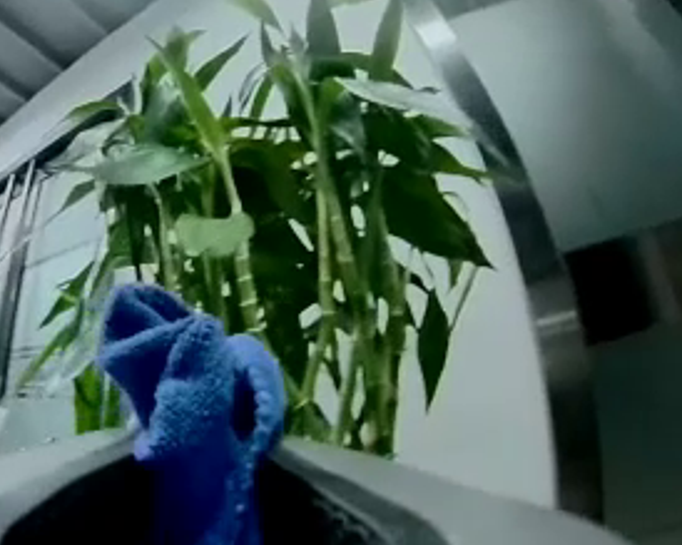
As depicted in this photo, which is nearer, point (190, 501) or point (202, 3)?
point (190, 501)

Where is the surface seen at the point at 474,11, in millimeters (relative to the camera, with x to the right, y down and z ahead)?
(446, -759, 1031)

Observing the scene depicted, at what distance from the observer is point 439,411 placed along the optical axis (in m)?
0.80

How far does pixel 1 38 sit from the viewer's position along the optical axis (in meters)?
1.45

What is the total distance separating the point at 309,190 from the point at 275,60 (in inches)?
6.35

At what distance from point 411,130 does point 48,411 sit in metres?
1.48

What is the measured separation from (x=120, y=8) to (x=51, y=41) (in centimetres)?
54.8

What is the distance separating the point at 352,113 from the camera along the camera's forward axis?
39.9 centimetres

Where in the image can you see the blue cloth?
(185, 434)

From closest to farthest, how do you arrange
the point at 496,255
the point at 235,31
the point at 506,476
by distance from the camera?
the point at 506,476 < the point at 496,255 < the point at 235,31

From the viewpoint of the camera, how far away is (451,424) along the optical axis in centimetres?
77.9

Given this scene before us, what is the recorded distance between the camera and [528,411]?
738 mm

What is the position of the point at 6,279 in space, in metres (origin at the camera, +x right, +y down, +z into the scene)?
(-1.566, 0.061, 1.332)

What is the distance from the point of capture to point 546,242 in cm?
83.1

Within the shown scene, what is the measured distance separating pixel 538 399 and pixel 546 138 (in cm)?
57.8

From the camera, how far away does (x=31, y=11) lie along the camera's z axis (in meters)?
1.41

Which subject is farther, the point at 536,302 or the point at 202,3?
the point at 202,3

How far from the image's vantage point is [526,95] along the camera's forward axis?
0.92 m
